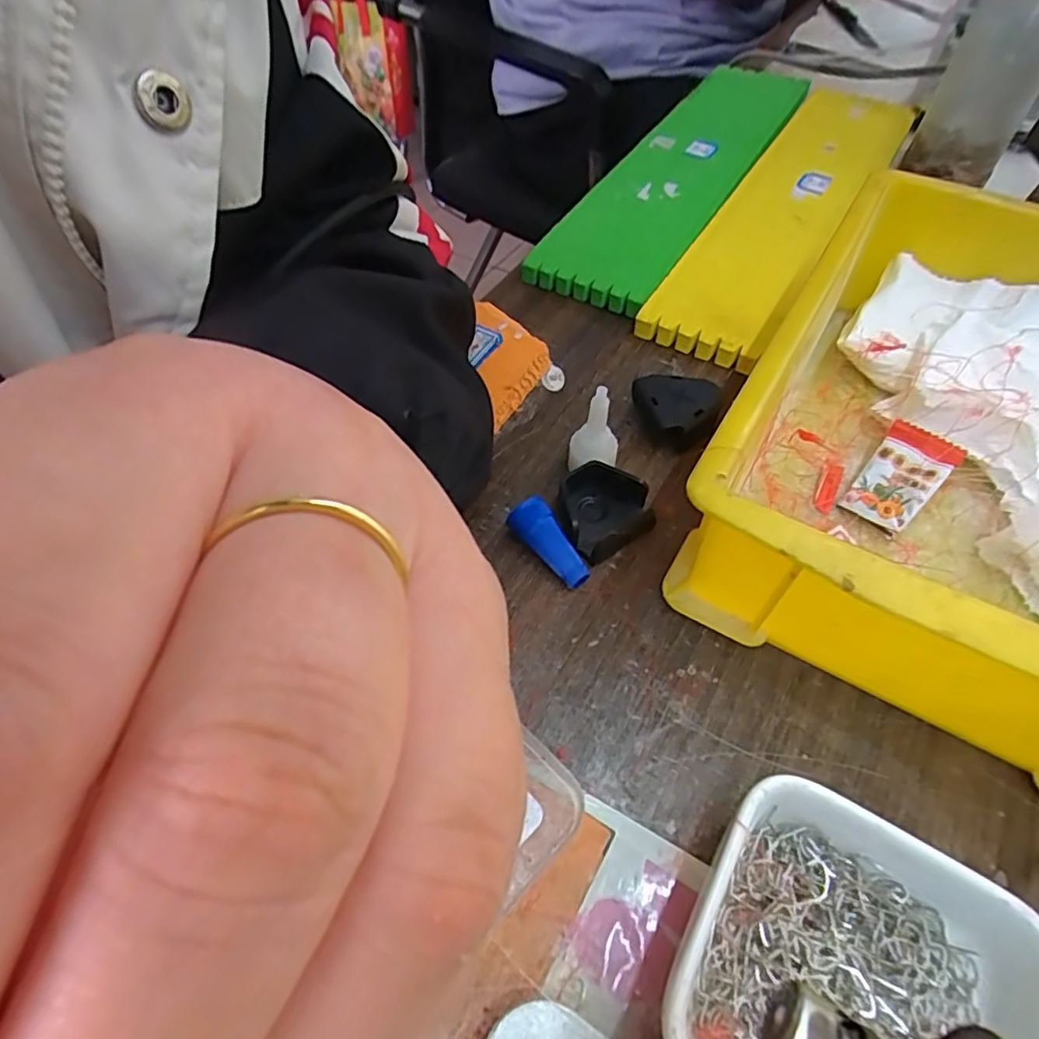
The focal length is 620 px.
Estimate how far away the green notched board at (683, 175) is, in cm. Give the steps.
Edge pixels: (752, 71), (573, 298)
True size ≈ 20.7 cm
Size in the image = √((752 − 573)² + (298 − 71)²) = 289 px
Distance from the camera = focal length × true size ÷ size in the image = 620 × 20.7 ÷ 289 = 44.4 cm
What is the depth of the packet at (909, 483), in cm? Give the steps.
Edge pixels: (934, 434), (873, 524)
True size ≈ 4.6 cm
Size in the image = √((934 − 873)² + (524 − 434)²) = 109 px
Distance from the camera = focal length × true size ÷ size in the image = 620 × 4.6 ÷ 109 = 26.2 cm
